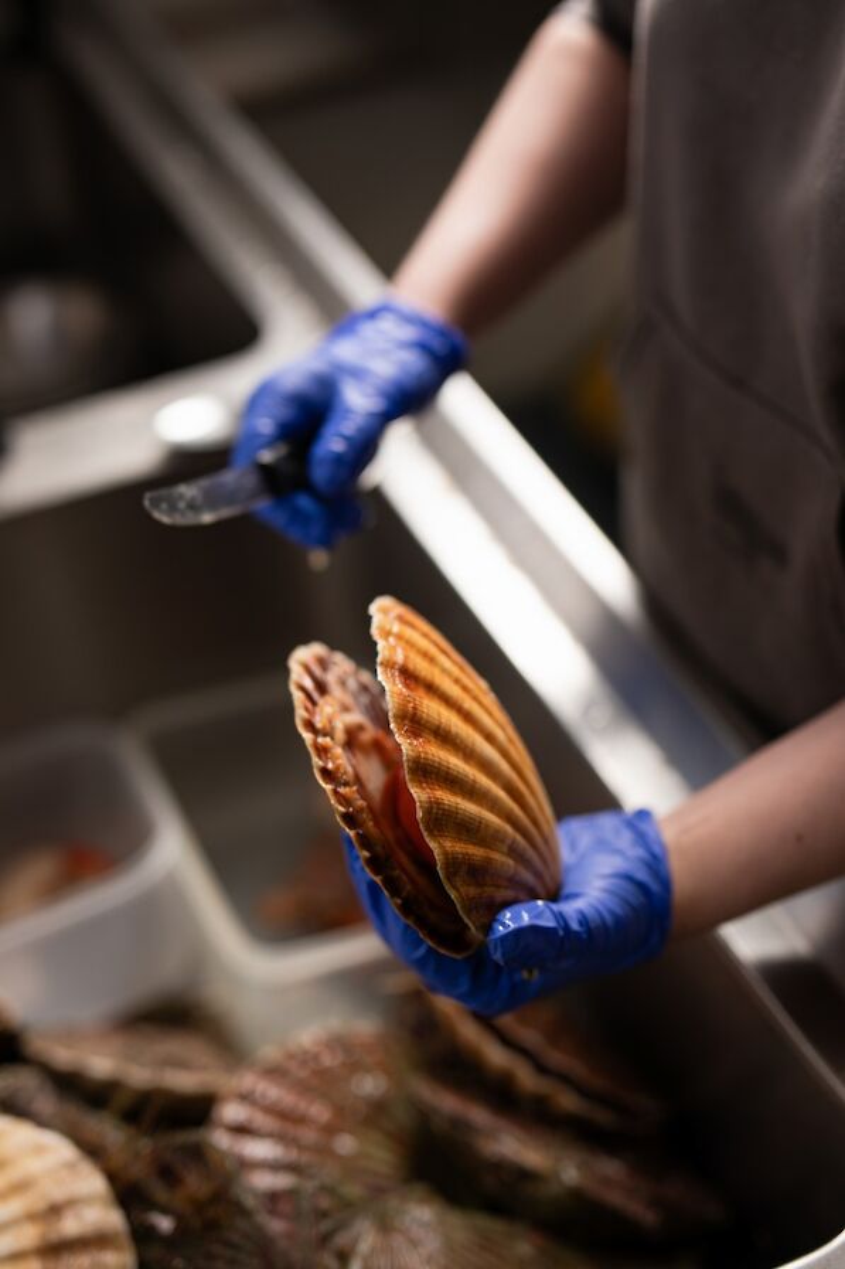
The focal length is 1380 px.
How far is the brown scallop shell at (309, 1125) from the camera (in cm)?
78.9
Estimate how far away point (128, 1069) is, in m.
0.783
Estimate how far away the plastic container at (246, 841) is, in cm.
124.2
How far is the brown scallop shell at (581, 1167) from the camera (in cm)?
75.6
